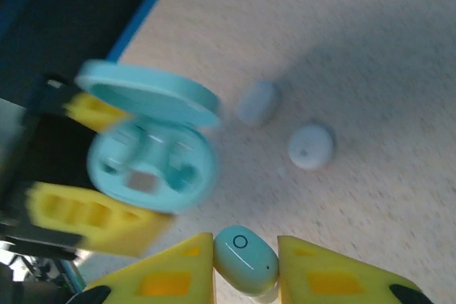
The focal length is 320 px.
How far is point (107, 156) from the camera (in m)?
0.139
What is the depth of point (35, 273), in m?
0.495
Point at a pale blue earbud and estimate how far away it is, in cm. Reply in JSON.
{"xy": [244, 260], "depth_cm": 8.5}
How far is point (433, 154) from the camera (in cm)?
28.8
